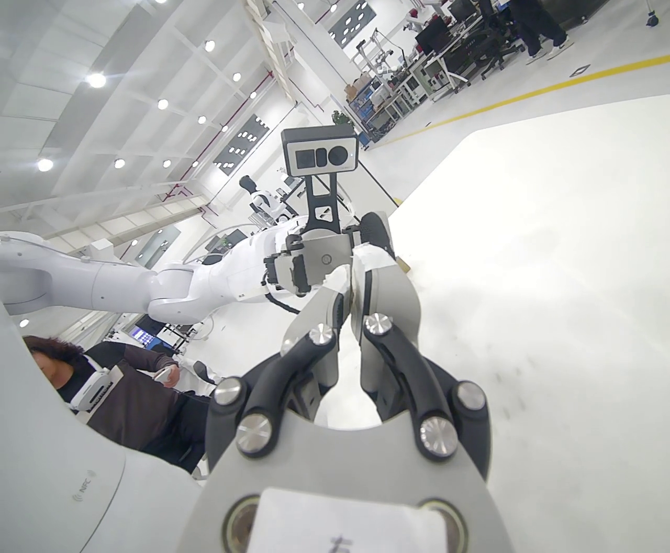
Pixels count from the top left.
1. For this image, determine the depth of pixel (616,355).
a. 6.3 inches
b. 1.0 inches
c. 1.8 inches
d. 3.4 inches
a.
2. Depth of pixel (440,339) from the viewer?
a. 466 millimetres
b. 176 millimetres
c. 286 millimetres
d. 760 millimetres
c.
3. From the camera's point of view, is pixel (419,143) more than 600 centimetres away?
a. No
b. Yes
a.
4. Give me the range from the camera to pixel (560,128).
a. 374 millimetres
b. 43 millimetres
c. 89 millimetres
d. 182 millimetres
a.
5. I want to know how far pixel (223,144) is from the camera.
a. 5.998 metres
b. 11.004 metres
a.
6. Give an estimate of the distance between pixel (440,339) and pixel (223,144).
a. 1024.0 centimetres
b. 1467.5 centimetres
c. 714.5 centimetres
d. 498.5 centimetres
c.
